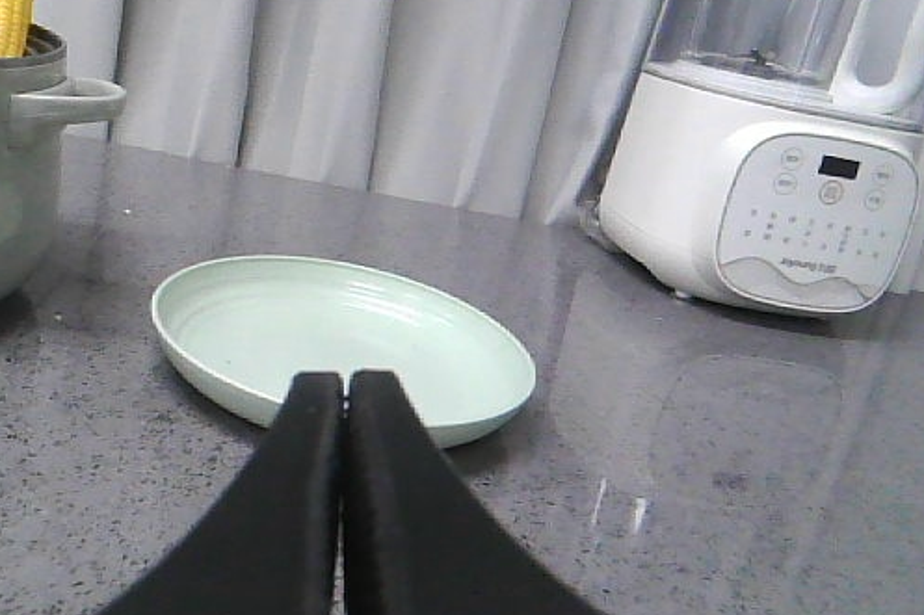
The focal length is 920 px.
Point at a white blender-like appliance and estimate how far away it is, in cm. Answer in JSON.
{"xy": [761, 188], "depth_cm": 67.9}
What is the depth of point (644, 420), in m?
0.508
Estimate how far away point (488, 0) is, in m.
0.854
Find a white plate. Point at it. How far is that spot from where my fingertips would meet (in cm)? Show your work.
Where the fingertips would meet: at (350, 439), depth ≈ 12.0 cm
White plate: at (248, 322), depth ≈ 50.7 cm
Forward = object depth - fingertip depth = 50.7 - 12.0 = 38.7 cm
Right of the fingertips ≈ -5.6 cm
Down from the fingertips ≈ 3.2 cm
Total distance = sqrt(forward^2 + right^2 + down^2) = sqrt(38.7^2 + (-5.6)^2 + 3.2^2) = 39.2 cm
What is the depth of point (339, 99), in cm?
86.8
